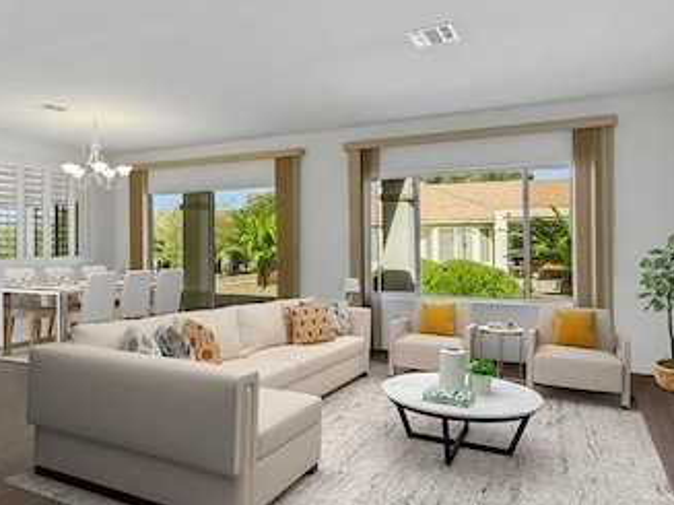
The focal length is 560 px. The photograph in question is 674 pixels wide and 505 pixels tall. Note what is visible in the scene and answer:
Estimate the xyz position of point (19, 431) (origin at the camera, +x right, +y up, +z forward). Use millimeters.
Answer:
(-2146, -1204, 3616)

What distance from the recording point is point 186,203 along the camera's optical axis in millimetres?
7841

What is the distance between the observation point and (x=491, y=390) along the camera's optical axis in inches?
144

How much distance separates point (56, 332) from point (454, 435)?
184 inches

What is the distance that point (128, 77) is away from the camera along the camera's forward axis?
14.6ft

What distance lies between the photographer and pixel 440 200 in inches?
252

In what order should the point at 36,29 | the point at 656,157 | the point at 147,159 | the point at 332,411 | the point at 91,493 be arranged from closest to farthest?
1. the point at 91,493
2. the point at 36,29
3. the point at 332,411
4. the point at 656,157
5. the point at 147,159

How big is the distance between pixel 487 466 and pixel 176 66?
11.5 feet

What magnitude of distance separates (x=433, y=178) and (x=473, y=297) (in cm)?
139

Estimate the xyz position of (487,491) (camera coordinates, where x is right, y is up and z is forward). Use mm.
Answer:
(751, -1214, 2964)

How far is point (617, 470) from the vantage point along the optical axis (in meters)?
3.26

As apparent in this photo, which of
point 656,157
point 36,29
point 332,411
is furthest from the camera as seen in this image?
point 656,157

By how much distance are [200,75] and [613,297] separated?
4.35 m

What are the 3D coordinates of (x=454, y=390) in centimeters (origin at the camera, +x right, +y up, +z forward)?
(69, -83, 348)

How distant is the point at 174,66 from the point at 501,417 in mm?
3368

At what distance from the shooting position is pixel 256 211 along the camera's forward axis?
753cm

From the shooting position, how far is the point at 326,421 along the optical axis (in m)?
4.01

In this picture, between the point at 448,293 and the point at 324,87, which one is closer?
the point at 324,87

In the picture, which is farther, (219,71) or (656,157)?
(656,157)

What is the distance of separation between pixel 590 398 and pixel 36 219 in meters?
6.70

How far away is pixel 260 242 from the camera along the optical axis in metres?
7.54

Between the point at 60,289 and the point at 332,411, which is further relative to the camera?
the point at 60,289

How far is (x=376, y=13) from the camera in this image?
337cm
